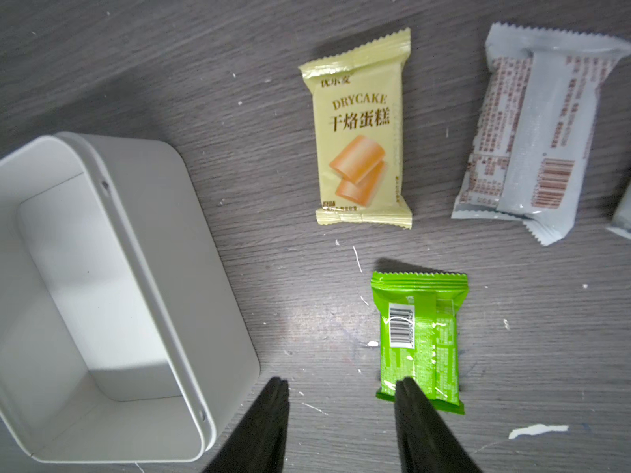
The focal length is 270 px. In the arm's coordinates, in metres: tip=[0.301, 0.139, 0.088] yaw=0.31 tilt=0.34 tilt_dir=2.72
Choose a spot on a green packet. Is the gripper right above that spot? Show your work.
Green packet: at (419, 301)
Going straight down, the gripper lands at: (381, 300)
Error right in the picture ≈ 0.021 m
Error up in the picture ≈ 0.002 m
Picture right, in the arm's axes = (cos(yaw), sin(yaw)) = (cos(0.31), sin(0.31)) = (0.952, 0.305)
Picture up, in the arm's axes = (-sin(yaw), cos(yaw)) = (-0.305, 0.952)
Move = error right × picture right + error up × picture up = 0.021 × (0.952, 0.305) + 0.002 × (-0.305, 0.952) = (0.019, 0.008) m
Target = tip + move = (0.301, 0.139) + (0.019, 0.008) = (0.320, 0.147) m
Length of the move = √(0.019² + 0.008²) = 0.021 m
Lined up (within 0.02 m)? 0.021 ≥ 0.02, so no
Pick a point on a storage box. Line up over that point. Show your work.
Storage box: at (122, 368)
Going straight down, the gripper lands at: (381, 300)
Error right in the picture ≈ -0.224 m
Error up in the picture ≈ -0.088 m
Picture right, in the arm's axes = (cos(yaw), sin(yaw)) = (cos(0.31), sin(0.31)) = (0.952, 0.305)
Picture up, in the arm's axes = (-sin(yaw), cos(yaw)) = (-0.305, 0.952)
Move = error right × picture right + error up × picture up = -0.224 × (0.952, 0.305) + (-0.088) × (-0.305, 0.952) = (-0.186, -0.152) m
Target = tip + move = (0.301, 0.139) + (-0.186, -0.152) = (0.115, -0.013) m
Length of the move = √((-0.186)² + (-0.152)²) = 0.240 m
Lined up before the move (within 0.02 m)? 0.240 ≥ 0.02, so no
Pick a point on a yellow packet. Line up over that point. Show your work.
Yellow packet: at (353, 81)
Going straight down, the gripper lands at: (381, 300)
Error right in the picture ≈ -0.016 m
Error up in the picture ≈ 0.110 m
Picture right, in the arm's axes = (cos(yaw), sin(yaw)) = (cos(0.31), sin(0.31)) = (0.952, 0.305)
Picture up, in the arm's axes = (-sin(yaw), cos(yaw)) = (-0.305, 0.952)
Move = error right × picture right + error up × picture up = -0.016 × (0.952, 0.305) + 0.110 × (-0.305, 0.952) = (-0.049, 0.100) m
Target = tip + move = (0.301, 0.139) + (-0.049, 0.100) = (0.252, 0.239) m
Length of the move = √((-0.049)² + 0.100²) = 0.111 m
Lined up before the move (within 0.02 m)? 0.111 ≥ 0.02, so no
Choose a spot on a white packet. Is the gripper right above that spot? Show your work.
White packet: at (550, 67)
Going straight down, the gripper lands at: (381, 300)
Error right in the picture ≈ 0.069 m
Error up in the picture ≈ 0.110 m
Picture right, in the arm's axes = (cos(yaw), sin(yaw)) = (cos(0.31), sin(0.31)) = (0.952, 0.305)
Picture up, in the arm's axes = (-sin(yaw), cos(yaw)) = (-0.305, 0.952)
Move = error right × picture right + error up × picture up = 0.069 × (0.952, 0.305) + 0.110 × (-0.305, 0.952) = (0.032, 0.126) m
Target = tip + move = (0.301, 0.139) + (0.032, 0.126) = (0.333, 0.265) m
Length of the move = √(0.032² + 0.126²) = 0.130 m
Lined up (within 0.02 m)? 0.130 ≥ 0.02, so no
